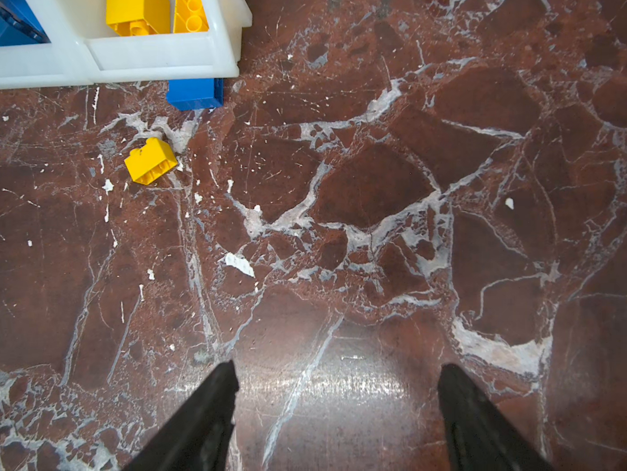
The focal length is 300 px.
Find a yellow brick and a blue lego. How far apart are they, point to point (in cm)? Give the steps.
Yellow brick: at (136, 1), depth ≈ 23.1 cm
Blue lego: at (193, 94), depth ≈ 23.8 cm
Gap across the image ≈ 7.6 cm
Depth gap = 23.8 - 23.1 = 0.7 cm
Total distance = √(gap across the image² + depth gap²) = √(7.6² + 0.7²) = 7.6 cm
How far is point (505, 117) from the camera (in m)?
0.221
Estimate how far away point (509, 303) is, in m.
0.206
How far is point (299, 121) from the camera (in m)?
0.241
